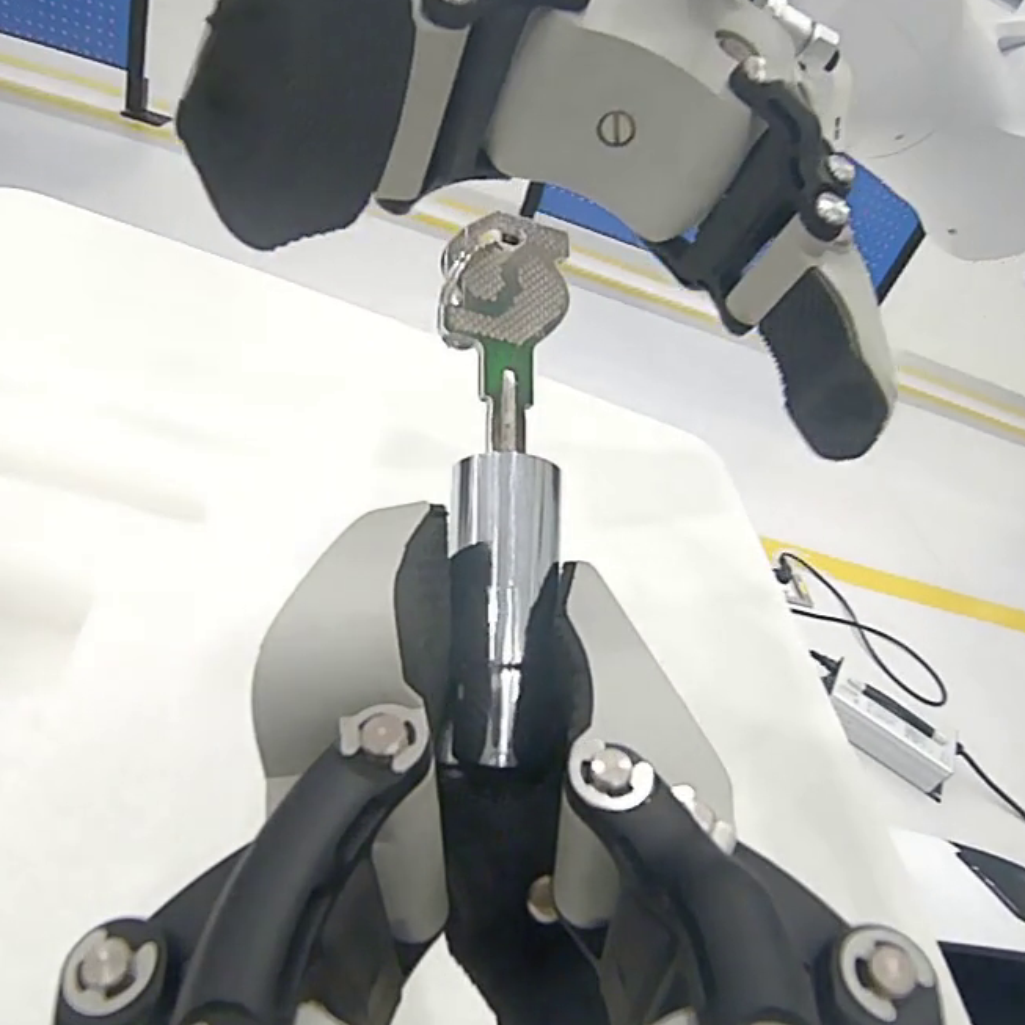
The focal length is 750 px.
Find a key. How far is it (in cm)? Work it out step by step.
Location: (503, 291)
Endpoints: (504, 214), (504, 449)
Span in pixels = 449 − 214 = 235 px
Physical span ≈ 4.2 cm
Depth = focal length × physical span ÷ span in pixels = 750 × 4.2 ÷ 235 = 13.4 cm
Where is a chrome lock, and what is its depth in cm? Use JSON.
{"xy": [503, 664], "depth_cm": 11.4}
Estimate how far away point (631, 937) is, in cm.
8.1
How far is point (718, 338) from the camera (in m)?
2.83
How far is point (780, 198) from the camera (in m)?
0.15
